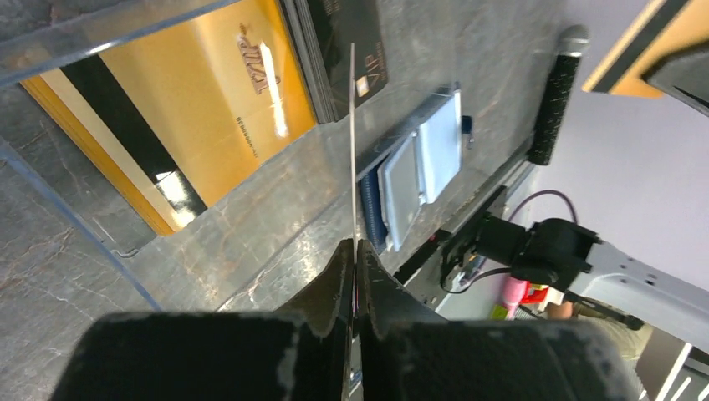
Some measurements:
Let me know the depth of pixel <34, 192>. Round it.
0.13 m
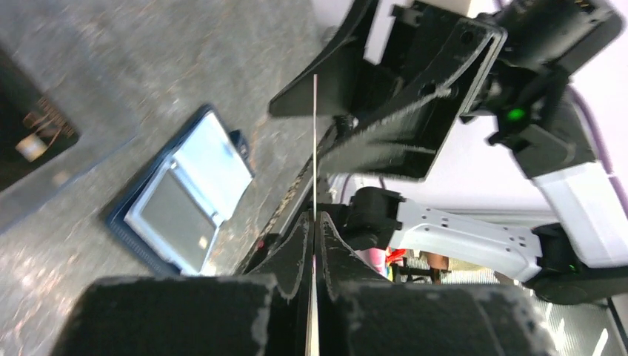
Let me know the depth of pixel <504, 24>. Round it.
0.23 m
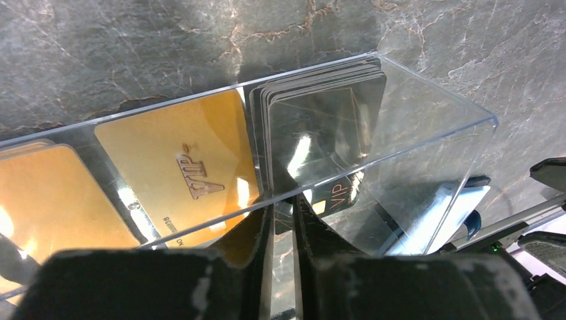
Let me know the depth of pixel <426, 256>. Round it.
0.03 m
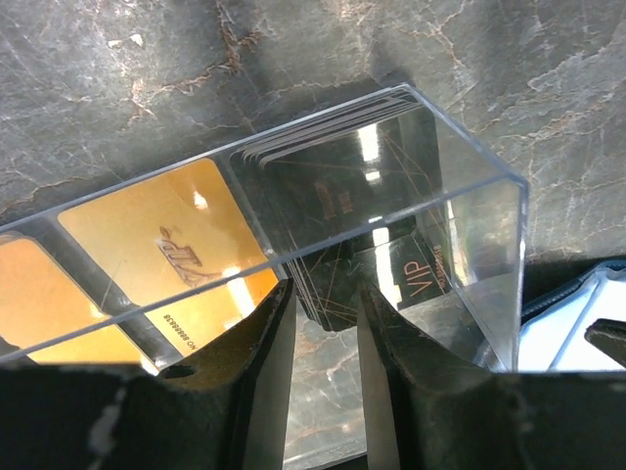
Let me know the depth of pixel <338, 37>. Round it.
0.12 m
